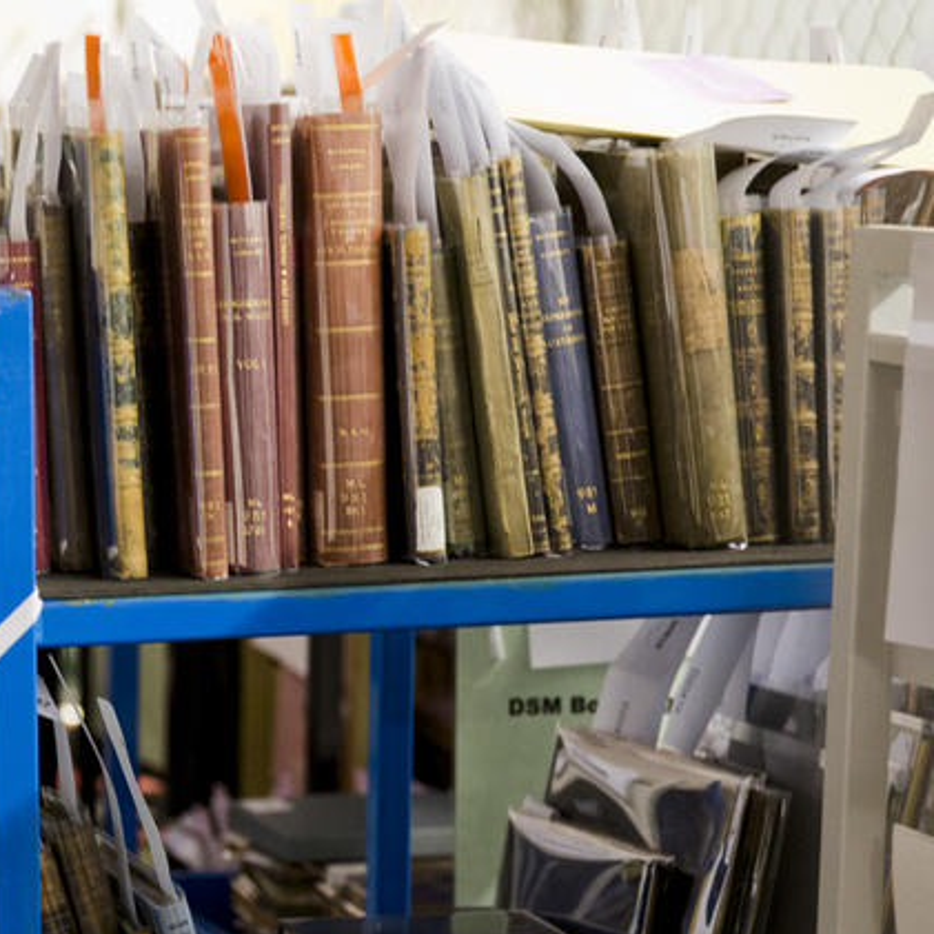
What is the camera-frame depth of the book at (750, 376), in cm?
263.3
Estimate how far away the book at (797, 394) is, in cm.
263.1
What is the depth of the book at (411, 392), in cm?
256.2
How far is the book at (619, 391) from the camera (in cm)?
262.6
